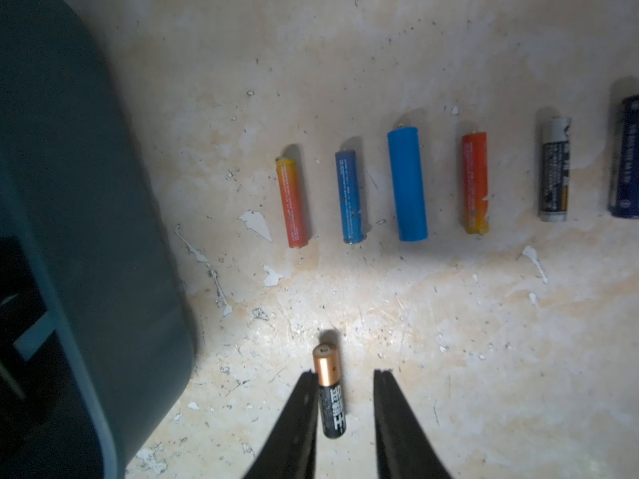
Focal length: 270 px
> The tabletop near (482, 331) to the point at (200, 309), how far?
About 161 millimetres
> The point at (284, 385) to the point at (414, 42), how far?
About 185 millimetres
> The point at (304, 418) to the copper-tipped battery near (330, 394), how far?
About 82 millimetres
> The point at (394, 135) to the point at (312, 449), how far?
About 115 millimetres
